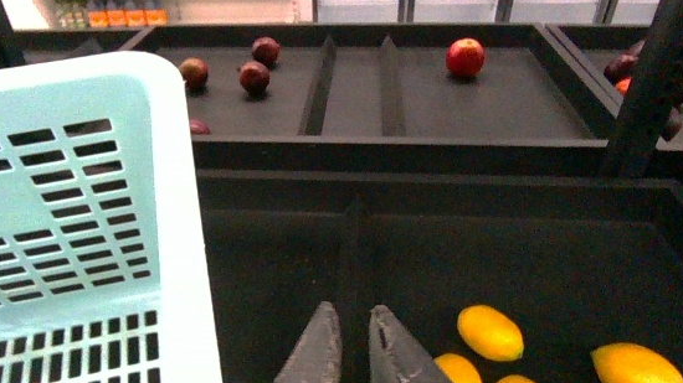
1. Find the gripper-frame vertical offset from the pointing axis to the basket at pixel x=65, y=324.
down by 19.2 cm
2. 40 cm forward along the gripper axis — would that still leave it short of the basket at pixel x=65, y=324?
no
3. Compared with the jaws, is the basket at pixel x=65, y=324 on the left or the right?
left
